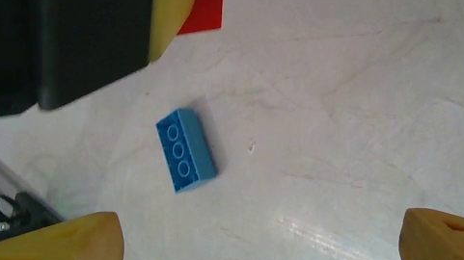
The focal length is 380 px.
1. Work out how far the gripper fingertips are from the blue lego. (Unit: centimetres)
Approximately 22.5 centimetres
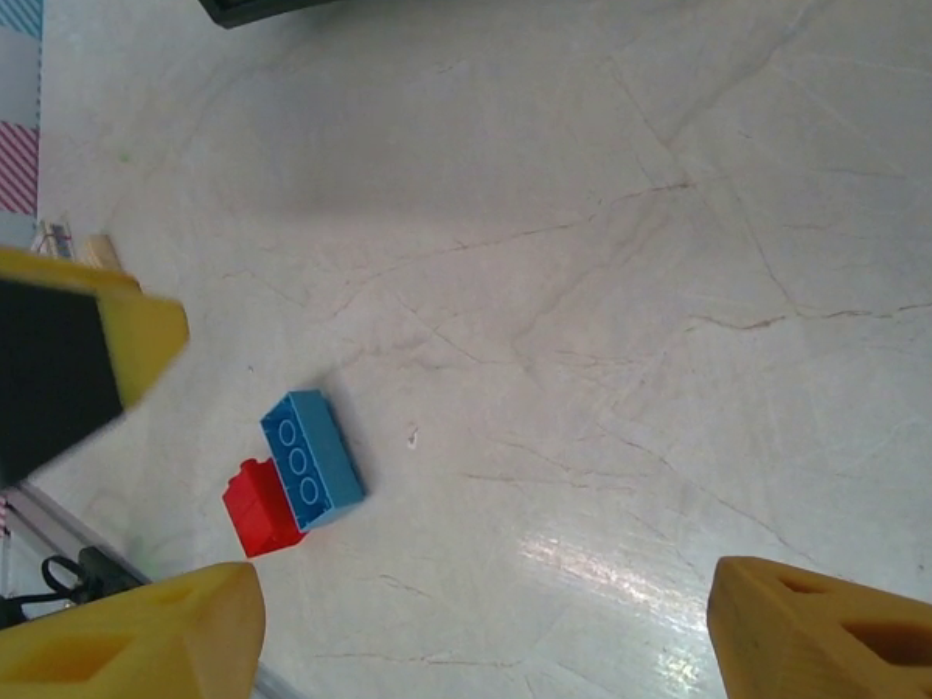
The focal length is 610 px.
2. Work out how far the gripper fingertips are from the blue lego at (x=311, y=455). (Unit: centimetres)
Approximately 22.5 centimetres
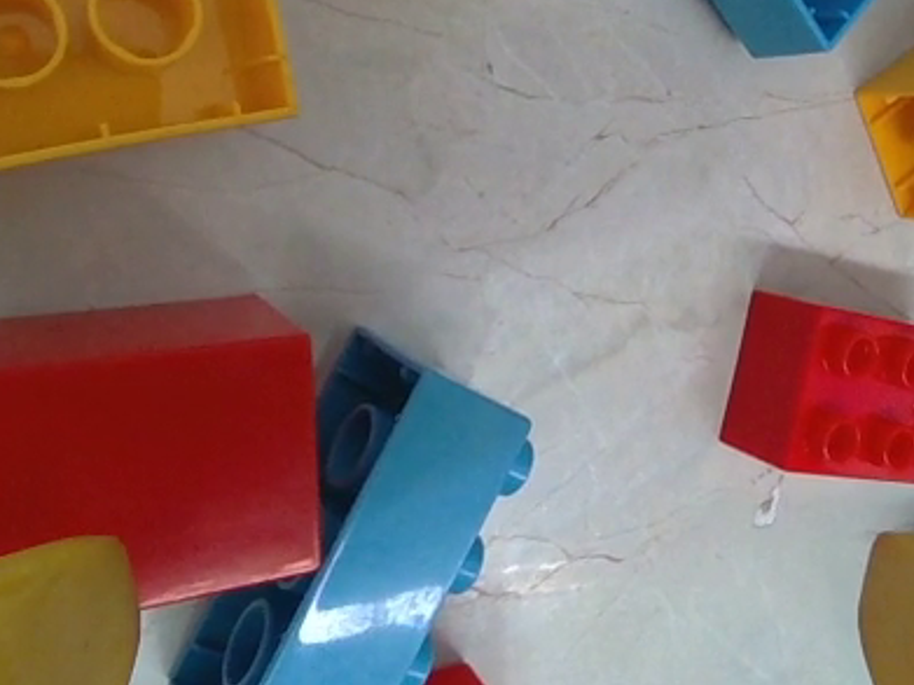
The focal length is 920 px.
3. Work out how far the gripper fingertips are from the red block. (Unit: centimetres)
Approximately 4.6 centimetres
